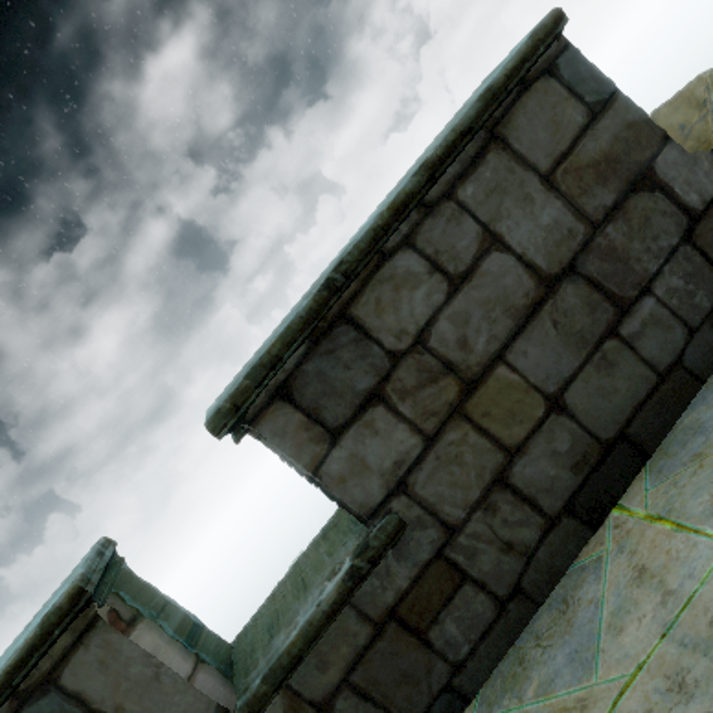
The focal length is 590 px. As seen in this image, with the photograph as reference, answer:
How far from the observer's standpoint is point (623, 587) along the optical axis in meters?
2.08

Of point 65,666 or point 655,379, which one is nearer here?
point 65,666

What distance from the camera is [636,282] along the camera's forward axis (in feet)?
8.84

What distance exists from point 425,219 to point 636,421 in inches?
51.8

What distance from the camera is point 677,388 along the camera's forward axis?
2651 mm

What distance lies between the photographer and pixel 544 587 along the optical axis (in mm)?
2463

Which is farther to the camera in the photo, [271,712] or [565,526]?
[565,526]

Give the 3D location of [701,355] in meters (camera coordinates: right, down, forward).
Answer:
(1.61, 0.01, 2.68)

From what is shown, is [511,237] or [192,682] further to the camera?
[511,237]

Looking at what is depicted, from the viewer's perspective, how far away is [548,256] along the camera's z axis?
266cm

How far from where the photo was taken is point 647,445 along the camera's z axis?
8.53 feet

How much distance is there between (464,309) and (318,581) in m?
1.36

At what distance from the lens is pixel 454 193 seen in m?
2.66

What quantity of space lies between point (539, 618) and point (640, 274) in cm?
162

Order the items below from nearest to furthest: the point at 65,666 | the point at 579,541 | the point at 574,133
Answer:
1. the point at 65,666
2. the point at 579,541
3. the point at 574,133

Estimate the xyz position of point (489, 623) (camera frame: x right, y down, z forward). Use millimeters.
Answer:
(584, 1173, 2418)

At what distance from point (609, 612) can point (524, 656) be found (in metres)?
0.45

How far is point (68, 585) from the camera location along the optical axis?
2.28 m

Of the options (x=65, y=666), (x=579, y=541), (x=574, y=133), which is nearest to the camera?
(x=65, y=666)

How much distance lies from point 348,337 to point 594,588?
1.44 m

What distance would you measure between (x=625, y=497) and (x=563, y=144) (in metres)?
1.61

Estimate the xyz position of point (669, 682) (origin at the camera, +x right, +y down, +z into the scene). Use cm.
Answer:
(93, 97, 159)

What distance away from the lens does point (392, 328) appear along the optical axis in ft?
8.38
